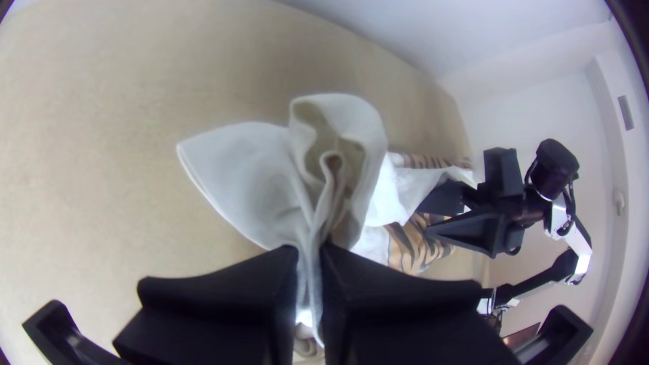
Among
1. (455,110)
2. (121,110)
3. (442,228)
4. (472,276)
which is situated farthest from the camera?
(455,110)

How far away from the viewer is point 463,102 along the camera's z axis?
0.914m

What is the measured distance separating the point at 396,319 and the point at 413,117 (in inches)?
15.34

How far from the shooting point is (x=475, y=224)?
0.608 feet

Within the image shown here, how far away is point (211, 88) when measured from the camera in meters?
0.150

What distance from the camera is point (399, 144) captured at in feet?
1.006

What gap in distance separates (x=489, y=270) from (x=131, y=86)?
43.41 inches

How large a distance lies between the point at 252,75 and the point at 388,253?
0.204 metres

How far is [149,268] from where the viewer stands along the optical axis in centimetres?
10.6

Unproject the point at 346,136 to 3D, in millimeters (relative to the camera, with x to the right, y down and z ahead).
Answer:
(22, -29, 128)

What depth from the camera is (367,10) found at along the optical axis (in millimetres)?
454

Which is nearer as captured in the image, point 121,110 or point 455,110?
point 121,110

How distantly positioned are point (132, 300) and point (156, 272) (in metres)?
0.025

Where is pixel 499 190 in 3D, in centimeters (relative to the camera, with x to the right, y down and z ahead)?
(21.9, 0.4, 20.0)

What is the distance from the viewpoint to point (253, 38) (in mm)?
182

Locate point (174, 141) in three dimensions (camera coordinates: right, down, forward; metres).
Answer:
(-0.085, -0.029, 0.129)

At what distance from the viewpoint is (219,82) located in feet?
0.510

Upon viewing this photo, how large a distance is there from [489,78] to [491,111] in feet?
0.532

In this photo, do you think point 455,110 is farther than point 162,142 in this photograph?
Yes

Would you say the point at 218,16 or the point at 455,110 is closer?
the point at 218,16

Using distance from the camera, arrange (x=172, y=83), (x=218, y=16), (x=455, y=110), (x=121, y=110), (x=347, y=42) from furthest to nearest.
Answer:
(x=455, y=110) > (x=347, y=42) > (x=218, y=16) > (x=172, y=83) > (x=121, y=110)

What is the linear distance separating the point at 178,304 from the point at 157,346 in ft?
0.037

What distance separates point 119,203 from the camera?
0.334ft
